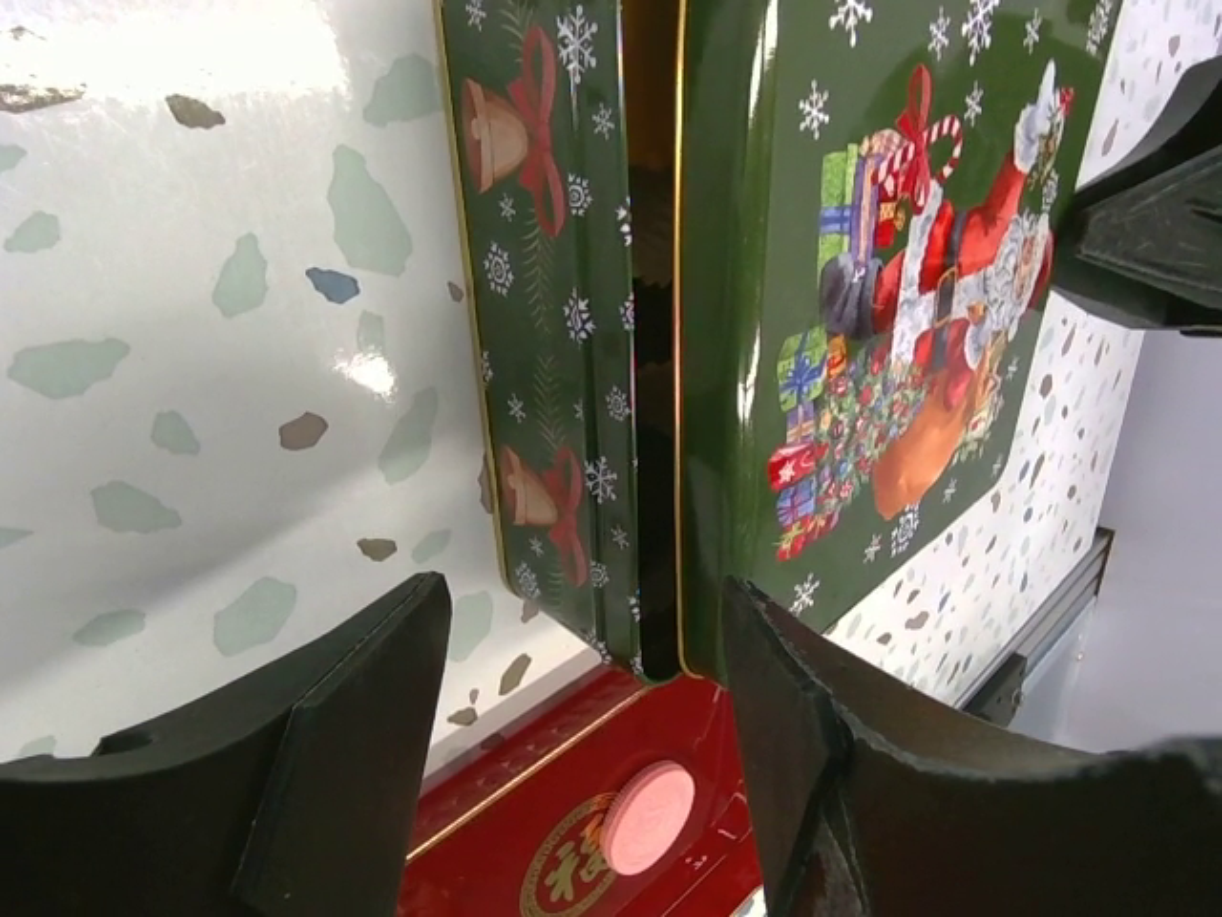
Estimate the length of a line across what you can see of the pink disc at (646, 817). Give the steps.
True size ≈ 4.5 cm
Edges: (608, 867), (684, 769)
Size in pixels = sqrt((684 - 608)^2 + (867 - 769)^2) = 124 px
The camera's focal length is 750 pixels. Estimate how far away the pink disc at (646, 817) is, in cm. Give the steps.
Distance from the camera = focal length * true size / size in pixels = 750 * 4.5 / 124 = 27.2 cm
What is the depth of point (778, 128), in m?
0.12
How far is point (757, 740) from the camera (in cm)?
11.4
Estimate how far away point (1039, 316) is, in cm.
24.4
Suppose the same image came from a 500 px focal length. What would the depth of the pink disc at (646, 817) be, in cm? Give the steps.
Distance from the camera = focal length * true size / size in pixels = 500 * 4.5 / 124 = 18.1 cm
